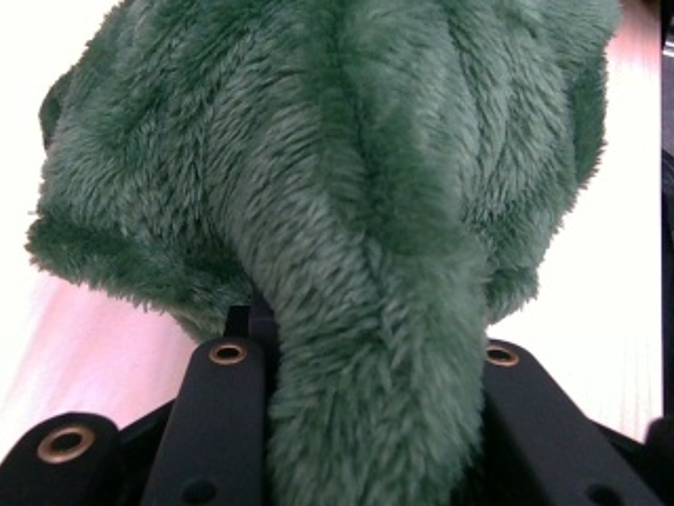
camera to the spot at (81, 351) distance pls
~200 millimetres
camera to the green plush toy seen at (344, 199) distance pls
~72 millimetres
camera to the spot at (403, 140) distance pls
~74 millimetres
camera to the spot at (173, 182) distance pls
~86 millimetres
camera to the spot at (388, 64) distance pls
~77 millimetres
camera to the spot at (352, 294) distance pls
~68 millimetres
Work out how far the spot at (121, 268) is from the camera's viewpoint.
~93 millimetres
